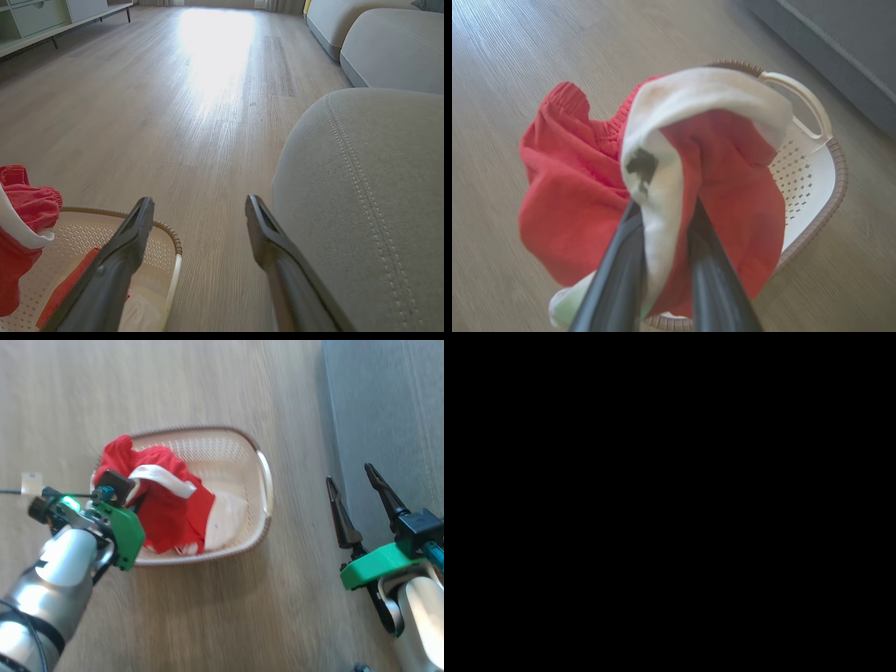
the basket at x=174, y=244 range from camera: 37.0 centimetres
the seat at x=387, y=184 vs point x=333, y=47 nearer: the seat at x=387, y=184
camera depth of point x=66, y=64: 135.0 centimetres
